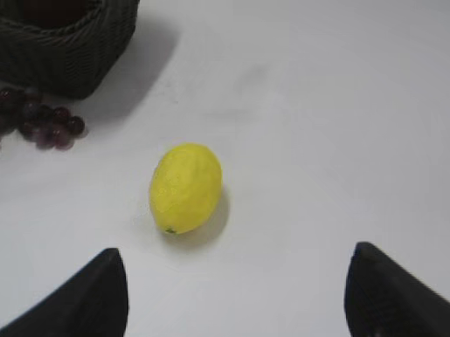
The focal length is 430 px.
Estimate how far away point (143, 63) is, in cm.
49.0
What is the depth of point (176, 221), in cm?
32.8
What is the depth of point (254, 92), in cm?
47.2
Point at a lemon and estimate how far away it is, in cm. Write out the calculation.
Pixel: (187, 189)
Edge pixels: (186, 143), (186, 232)
Span in pixels = 232 − 143 = 89 px
Actual span ≈ 7.3 cm
Depth = focal length × actual span ÷ span in pixels = 430 × 7.3 ÷ 89 = 35.3 cm
